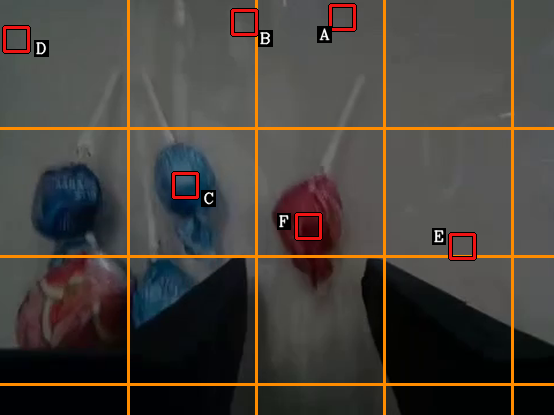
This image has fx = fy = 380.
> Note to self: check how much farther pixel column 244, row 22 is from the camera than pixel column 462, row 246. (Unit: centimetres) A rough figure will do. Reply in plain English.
It's 6 cm farther away.
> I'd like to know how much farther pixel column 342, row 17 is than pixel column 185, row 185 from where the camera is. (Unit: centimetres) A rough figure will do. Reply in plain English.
5 cm behind.
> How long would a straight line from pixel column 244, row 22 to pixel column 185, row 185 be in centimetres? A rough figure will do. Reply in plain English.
10 cm
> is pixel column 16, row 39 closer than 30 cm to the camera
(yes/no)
Yes.
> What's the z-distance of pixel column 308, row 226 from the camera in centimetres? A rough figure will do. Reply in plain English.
About 10 cm.
